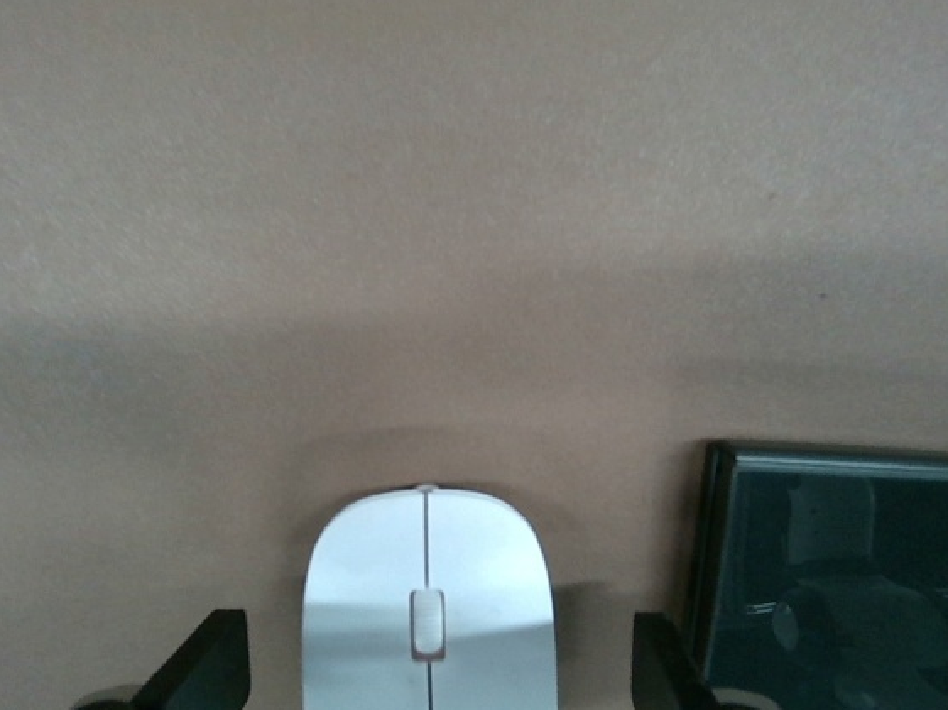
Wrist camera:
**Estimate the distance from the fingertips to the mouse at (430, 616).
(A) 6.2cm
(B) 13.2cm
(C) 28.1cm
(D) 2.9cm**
(D) 2.9cm

